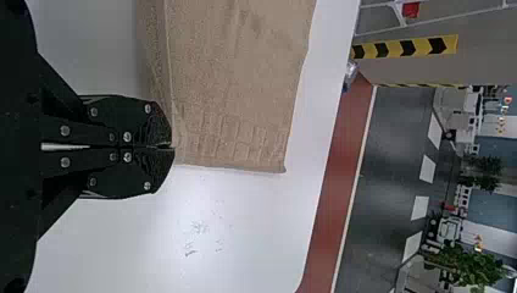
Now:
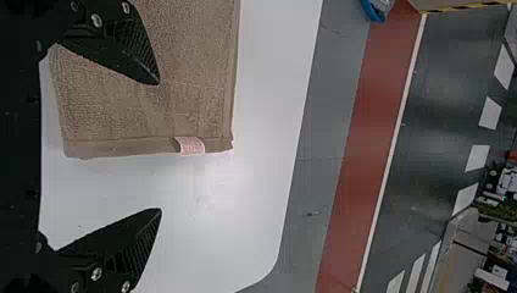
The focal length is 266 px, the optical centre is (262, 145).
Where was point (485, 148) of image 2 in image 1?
[426, 199]
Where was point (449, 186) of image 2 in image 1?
[397, 234]
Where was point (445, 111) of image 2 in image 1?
[393, 166]
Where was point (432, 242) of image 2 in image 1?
[387, 289]
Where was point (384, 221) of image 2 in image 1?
[346, 268]
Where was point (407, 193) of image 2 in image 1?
[365, 240]
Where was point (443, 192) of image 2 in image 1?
[393, 240]
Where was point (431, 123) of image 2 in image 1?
[382, 176]
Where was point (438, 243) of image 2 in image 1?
[392, 290]
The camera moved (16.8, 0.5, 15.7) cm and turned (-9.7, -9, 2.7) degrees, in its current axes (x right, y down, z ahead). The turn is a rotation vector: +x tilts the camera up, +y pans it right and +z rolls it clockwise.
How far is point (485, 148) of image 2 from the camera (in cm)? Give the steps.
Match in image 1: (426, 199)
Lens distortion: small
Without the rotation = (426, 199) rotated by (9.7, 9, -2.7) degrees = (488, 147)
Shift in x = 488 − 485 = 3 px, too small to triangulate
Depth ≈ 619.7 cm
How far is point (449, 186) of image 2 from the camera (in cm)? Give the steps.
Match in image 1: (397, 234)
Lens distortion: small
Without the rotation = (397, 234) rotated by (9.7, 9, -2.7) degrees = (451, 185)
Shift in x = 451 − 449 = 2 px, too small to triangulate
Depth ≈ 469.2 cm
